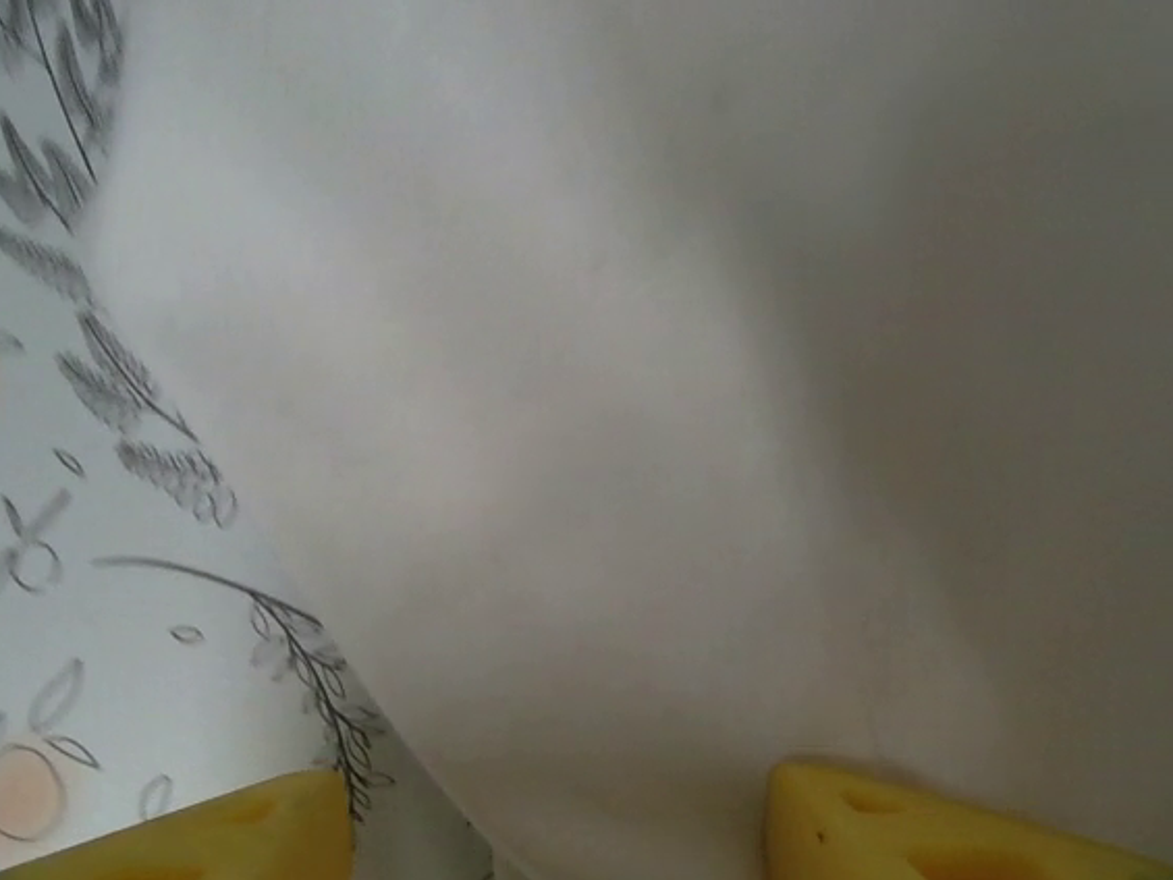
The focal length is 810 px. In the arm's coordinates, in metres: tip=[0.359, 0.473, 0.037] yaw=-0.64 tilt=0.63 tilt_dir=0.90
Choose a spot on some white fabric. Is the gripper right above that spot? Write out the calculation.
White fabric: pixel (696, 382)
Spot straight below the gripper: (555, 793)
Gap right in the picture ~ 0.019 m
Gap up in the picture ~ 0.052 m
Picture right, in the arm's axes = (cos(yaw), sin(yaw)) = (cos(-0.64), sin(-0.64)) = (0.802, -0.597)
Picture up, in the arm's axes = (-sin(yaw), cos(yaw)) = (0.597, 0.802)
Move = gap right * picture right + gap up * picture up = 0.019 * (0.802, -0.597) + 0.052 * (0.597, 0.802) = (0.046, 0.030) m
Target = tip + move = (0.359, 0.473) + (0.046, 0.030) = (0.405, 0.503) m
Distance to move = sqrt(0.046**2 + 0.030**2) = 0.055 m
Lined up (within 0.02 m)? 0.055 >= 0.02, so no
